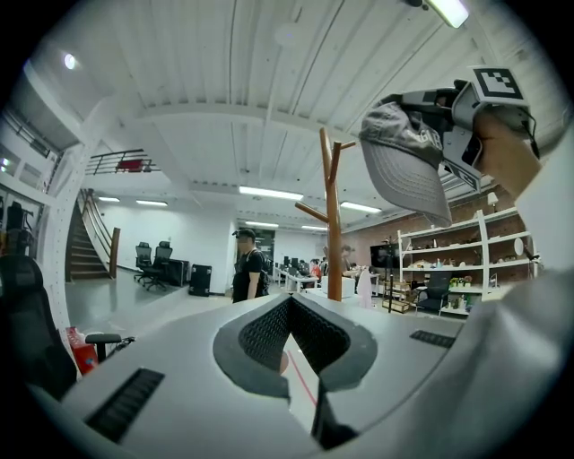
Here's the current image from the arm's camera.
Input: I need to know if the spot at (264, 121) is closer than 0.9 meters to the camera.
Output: No.
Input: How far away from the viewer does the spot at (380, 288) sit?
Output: 3.32 meters.
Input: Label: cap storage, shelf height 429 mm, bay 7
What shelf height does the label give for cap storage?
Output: 429 mm
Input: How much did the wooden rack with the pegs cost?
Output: The photo can't tell me that.
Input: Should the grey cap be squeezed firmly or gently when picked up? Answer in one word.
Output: Gently
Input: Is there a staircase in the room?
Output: Yes, on the left side.
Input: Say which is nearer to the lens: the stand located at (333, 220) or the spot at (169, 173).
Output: The stand located at (333, 220).
